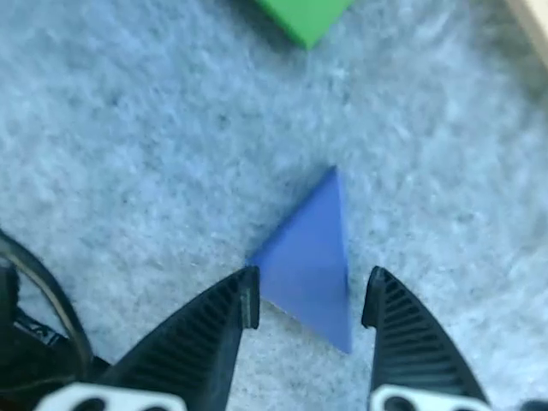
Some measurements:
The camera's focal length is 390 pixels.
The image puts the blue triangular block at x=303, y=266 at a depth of 0.115 metres.
